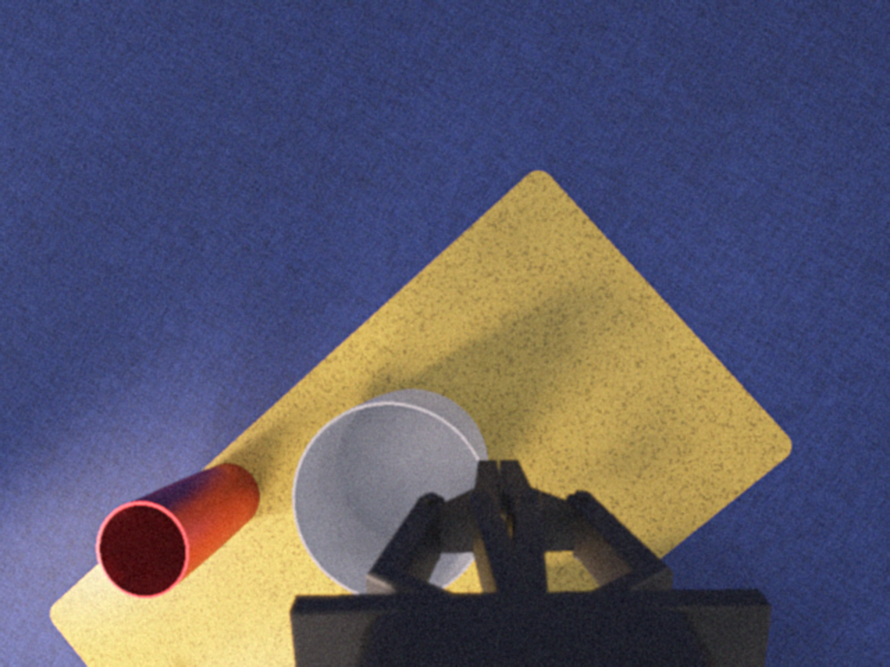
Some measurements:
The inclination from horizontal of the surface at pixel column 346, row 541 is 88°.
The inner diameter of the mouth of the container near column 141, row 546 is 44 mm.
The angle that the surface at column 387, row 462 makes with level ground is 0°.
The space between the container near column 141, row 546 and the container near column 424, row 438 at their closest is 48 mm.
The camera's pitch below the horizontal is 84°.
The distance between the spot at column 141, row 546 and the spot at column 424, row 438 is 157 mm.
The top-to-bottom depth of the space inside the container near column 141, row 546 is 76 mm.
